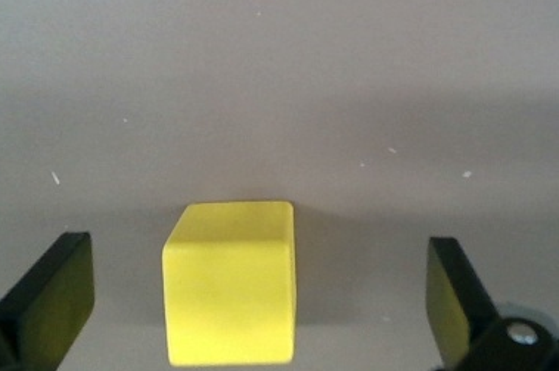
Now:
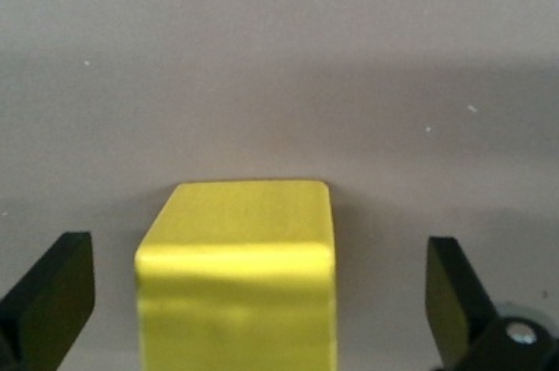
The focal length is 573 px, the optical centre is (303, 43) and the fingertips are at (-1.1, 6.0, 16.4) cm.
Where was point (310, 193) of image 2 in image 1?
[279, 210]
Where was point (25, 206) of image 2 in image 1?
[57, 223]
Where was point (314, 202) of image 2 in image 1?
[281, 216]
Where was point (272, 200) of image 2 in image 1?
[253, 215]
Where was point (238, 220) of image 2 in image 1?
[230, 228]
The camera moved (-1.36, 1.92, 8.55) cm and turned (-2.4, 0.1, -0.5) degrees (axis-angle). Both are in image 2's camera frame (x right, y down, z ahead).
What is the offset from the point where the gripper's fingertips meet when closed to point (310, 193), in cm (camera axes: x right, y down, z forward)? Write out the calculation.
In image 1: (279, 210)
Lens distortion: small
Without the rotation = (279, 210) rotated by (2.4, -0.1, 0.5) degrees = (277, 184)
Shift in x = 277 - 310 = -33 px
Pixels from centre = 277 - 303 = -26 px
Depth = (focal length * move right - pixels from centre * move ahead) / shift = (573 * (-1.36) - (-26) * 8.55) / (-33) = (-779.28 - (-222.3)) / (-33) = -556.98 / (-33) = 16.9 cm
Right of the camera = (x - centre x) * depth / focal length = (310 - 303) * 16.9 / 573 = 0.2 cm
Down from the camera = (y - centre y) * depth / focal length = (193 - 43) * 16.9 / 573 = 4.4 cm
From the fingertips = (right, down, depth) - fingertips = (0.2, 4.4, 16.9) - (-1.1, 6.0, 16.4) = (1.3, -1.6, 0.5) cm
Between the fingers? maybe
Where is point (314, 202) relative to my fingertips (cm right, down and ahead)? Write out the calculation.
In image 1: (281, 216)
Lens distortion: small
Without the rotation = (281, 216) rotated by (2.4, -0.1, 0.5) degrees = (279, 190)
Shift in x = 279 - 314 = -35 px
Pixels from centre = 279 - 303 = -24 px
Depth = (focal length * move right - pixels from centre * move ahead) / shift = (573 * (-1.36) - (-24) * 8.55) / (-35) = (-779.28 - (-205.2)) / (-35) = -574.08 / (-35) = 16.4 cm
Right of the camera = (x - centre x) * depth / focal length = (314 - 303) * 16.4 / 573 = 0.3 cm
Down from the camera = (y - centre y) * depth / focal length = (202 - 43) * 16.4 / 573 = 4.6 cm
From the fingertips = (right, down, depth) - fingertips = (0.3, 4.6, 16.4) - (-1.1, 6.0, 16.4) = (1.4, -1.4, 0.0) cm
Between the fingers? maybe
